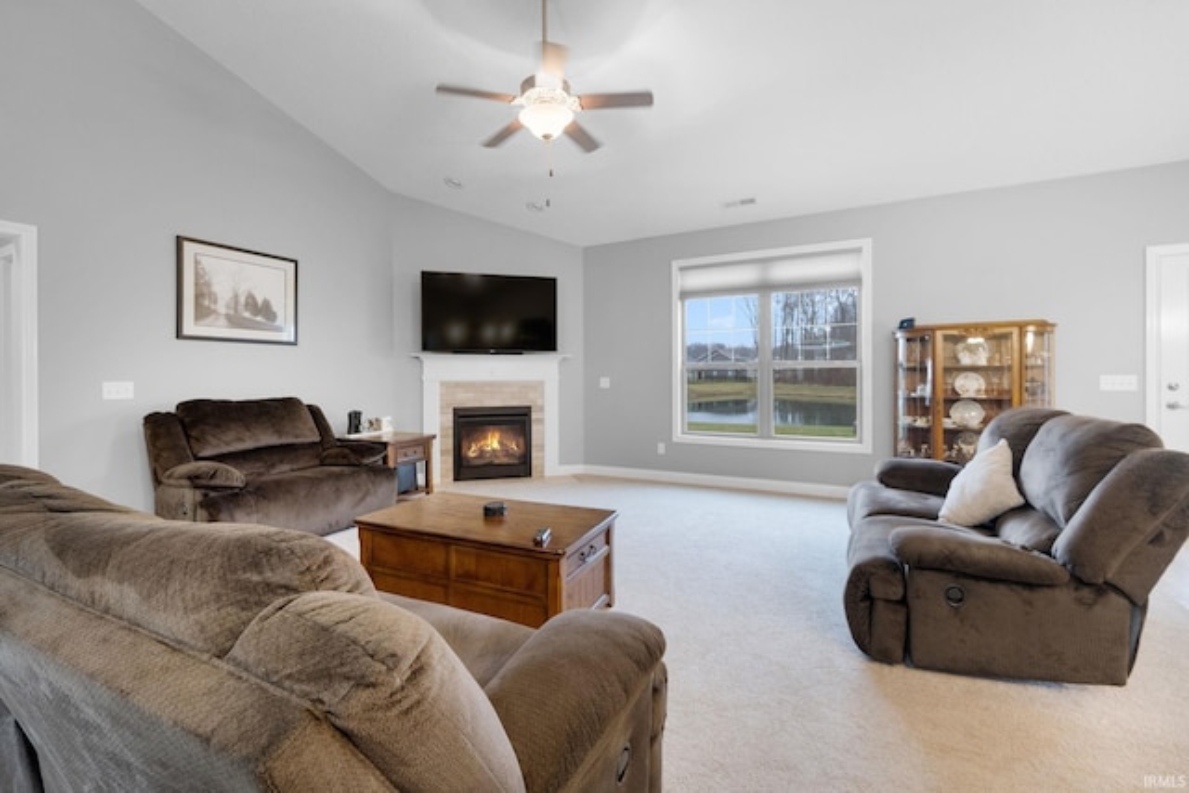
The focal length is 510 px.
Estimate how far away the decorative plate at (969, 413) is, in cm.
410.7
